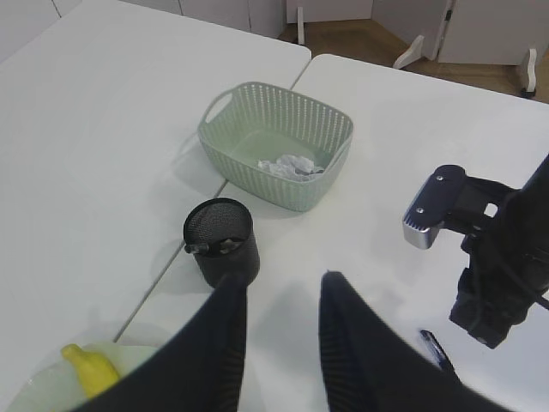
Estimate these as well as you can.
Q: Along the approach axis, how far is the yellow banana ahead of the jaws?
A. 16.9 cm
B. 25.2 cm
C. 11.4 cm
A: B
Q: Teleop check: in the wrist view, should I jog up or down to line up with the yellow banana, and how far?
A. up 27.4 cm
B. down 27.4 cm
A: B
Q: If you want to line up with the yellow banana, is it a left or a right move?
A. left
B. right
A: A
